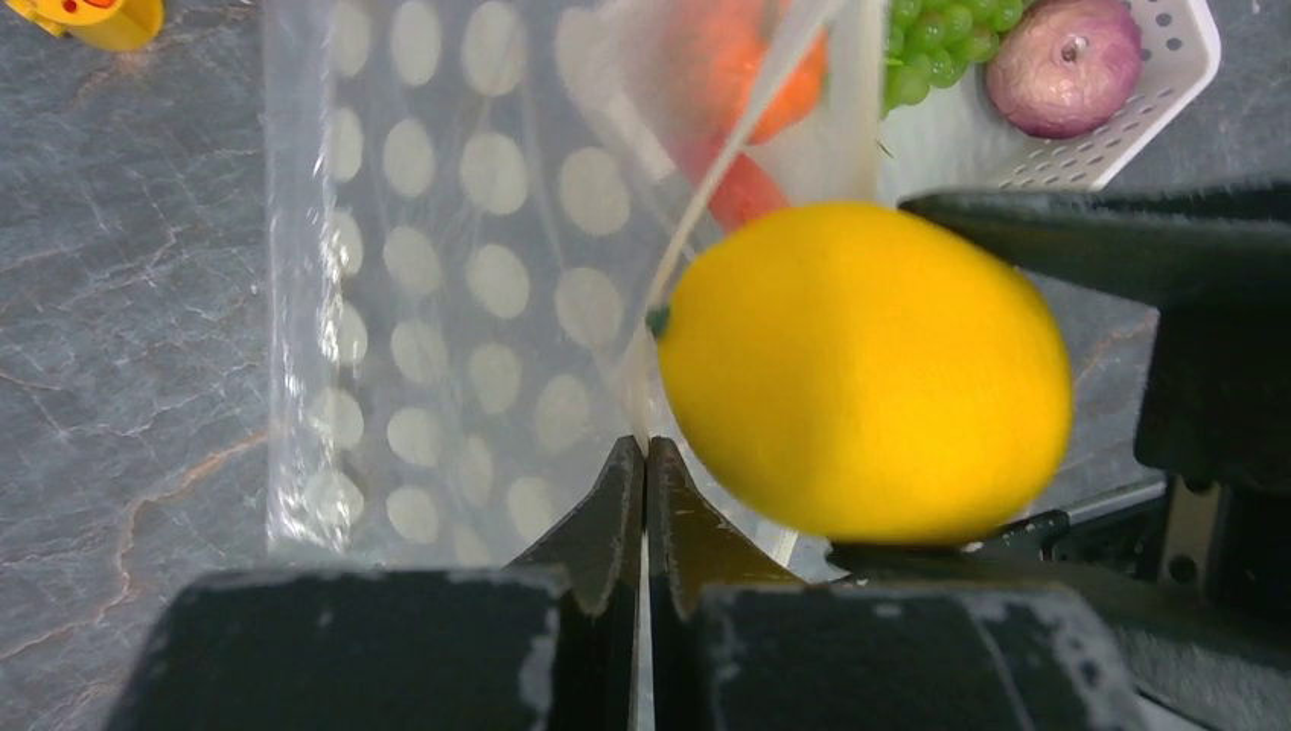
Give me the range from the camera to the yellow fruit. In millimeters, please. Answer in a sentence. The depth of the yellow fruit is 104 mm.
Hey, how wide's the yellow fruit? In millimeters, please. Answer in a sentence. For the yellow fruit, the width is 72 mm.
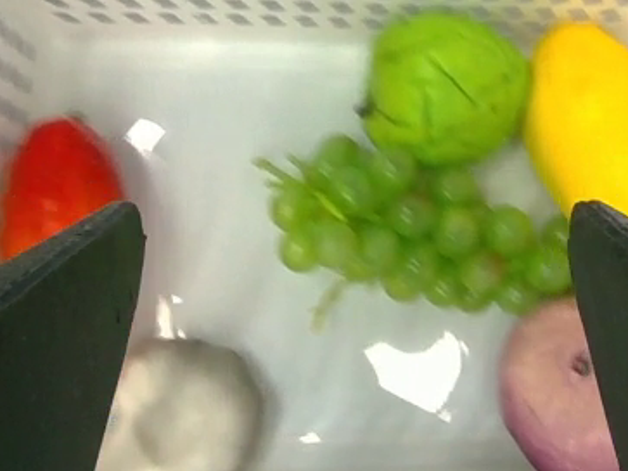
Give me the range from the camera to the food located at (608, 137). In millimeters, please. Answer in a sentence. The depth of the food located at (608, 137) is 284 mm.
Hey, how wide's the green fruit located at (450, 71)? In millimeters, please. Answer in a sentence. For the green fruit located at (450, 71), the width is 64 mm.
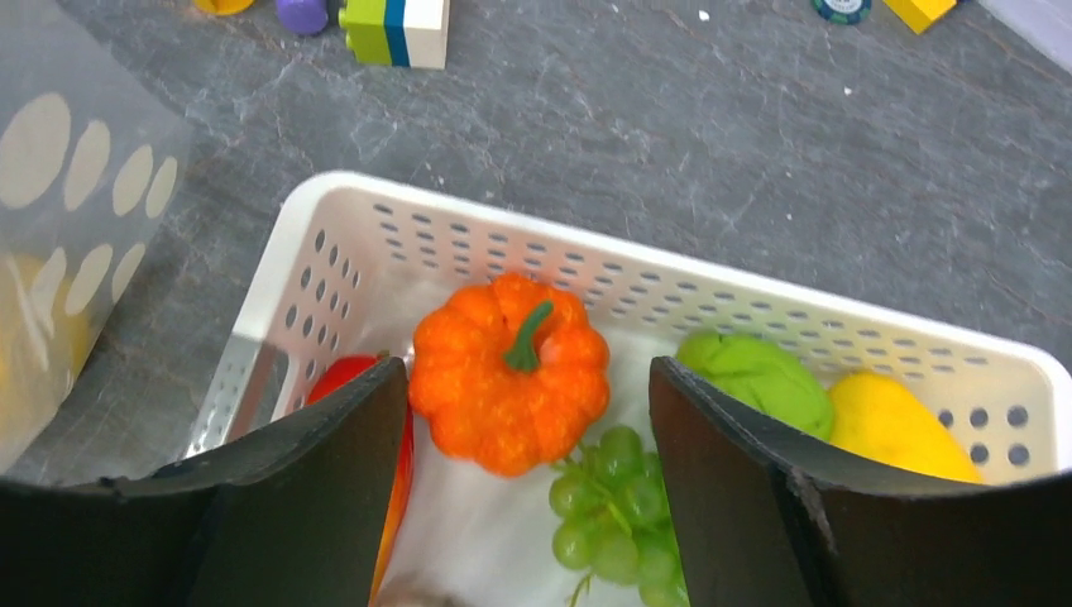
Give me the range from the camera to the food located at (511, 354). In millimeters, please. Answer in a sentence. The depth of the food located at (511, 354) is 204 mm.
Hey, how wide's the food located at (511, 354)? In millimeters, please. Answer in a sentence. For the food located at (511, 354), the width is 72 mm.
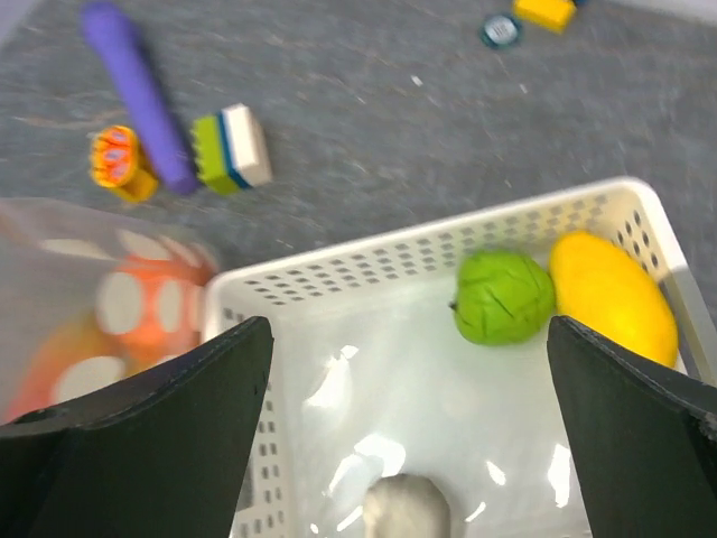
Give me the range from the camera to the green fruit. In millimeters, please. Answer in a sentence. The depth of the green fruit is 309 mm.
